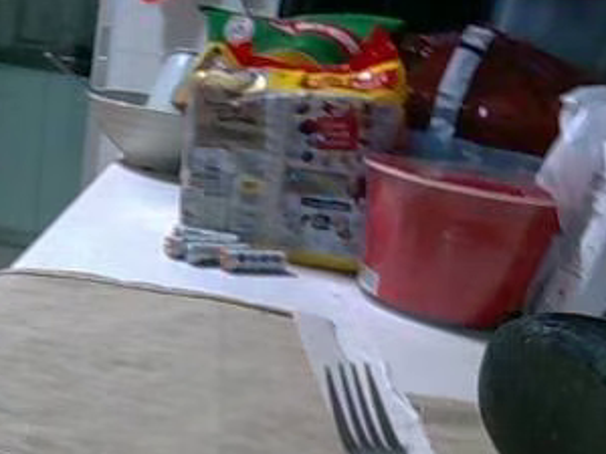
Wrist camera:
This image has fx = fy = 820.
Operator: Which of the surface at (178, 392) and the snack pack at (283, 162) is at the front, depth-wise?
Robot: The surface at (178, 392) is nearer the lens.
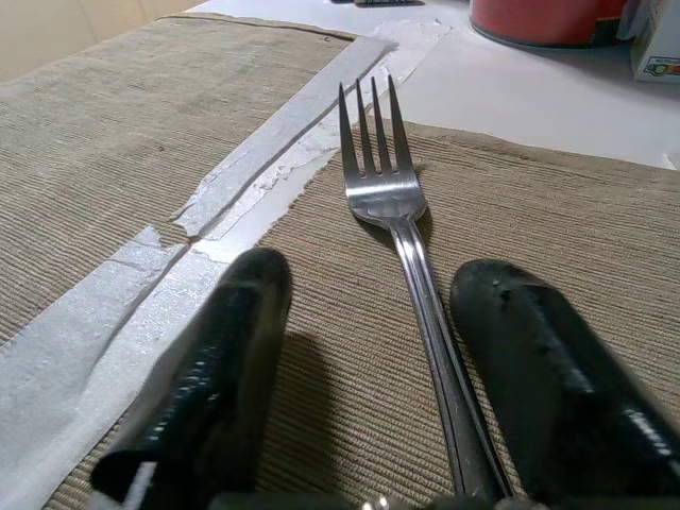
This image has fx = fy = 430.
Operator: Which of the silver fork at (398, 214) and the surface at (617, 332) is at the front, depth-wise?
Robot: The surface at (617, 332) is nearer the lens.
